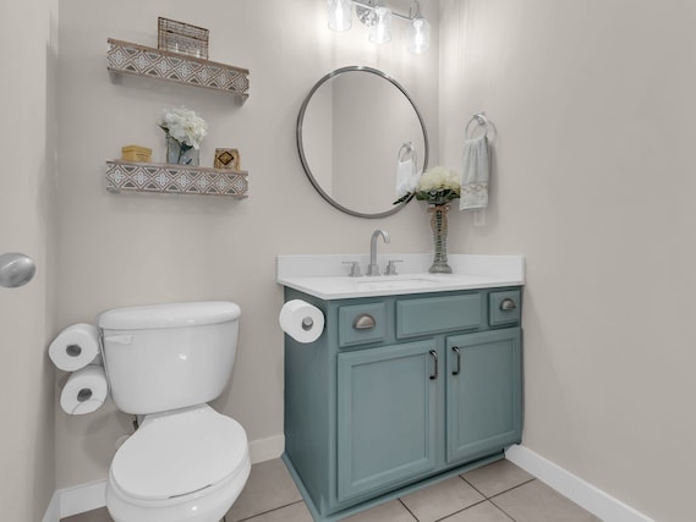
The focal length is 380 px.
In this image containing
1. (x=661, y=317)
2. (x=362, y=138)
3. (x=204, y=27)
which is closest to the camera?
(x=661, y=317)

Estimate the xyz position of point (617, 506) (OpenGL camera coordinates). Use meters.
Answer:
(0.97, -0.89, -1.43)

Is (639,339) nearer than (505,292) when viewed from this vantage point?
Yes

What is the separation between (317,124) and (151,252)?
0.97 m

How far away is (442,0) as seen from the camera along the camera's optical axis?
224cm

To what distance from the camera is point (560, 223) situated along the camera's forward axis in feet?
5.34

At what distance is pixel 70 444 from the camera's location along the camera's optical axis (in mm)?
1420

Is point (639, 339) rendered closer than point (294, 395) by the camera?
Yes

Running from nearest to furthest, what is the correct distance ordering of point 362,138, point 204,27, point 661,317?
point 661,317 → point 204,27 → point 362,138

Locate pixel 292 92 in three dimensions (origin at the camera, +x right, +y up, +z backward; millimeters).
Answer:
(-266, 803, -1817)

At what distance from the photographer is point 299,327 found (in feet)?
4.44

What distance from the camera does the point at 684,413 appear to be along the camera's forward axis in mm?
1283

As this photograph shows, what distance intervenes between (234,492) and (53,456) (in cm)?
86

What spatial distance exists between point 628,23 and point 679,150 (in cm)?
51

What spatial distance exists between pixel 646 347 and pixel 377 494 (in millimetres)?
1105

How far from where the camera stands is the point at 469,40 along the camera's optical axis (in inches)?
81.7

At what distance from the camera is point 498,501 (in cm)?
155

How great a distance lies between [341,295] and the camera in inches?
52.3

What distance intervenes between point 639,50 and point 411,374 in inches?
55.4

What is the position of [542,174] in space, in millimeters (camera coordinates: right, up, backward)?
(836, 374, -1698)

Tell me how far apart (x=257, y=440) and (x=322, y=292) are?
0.90 meters

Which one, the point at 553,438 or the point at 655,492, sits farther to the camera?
the point at 553,438

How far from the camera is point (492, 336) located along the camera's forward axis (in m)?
1.71
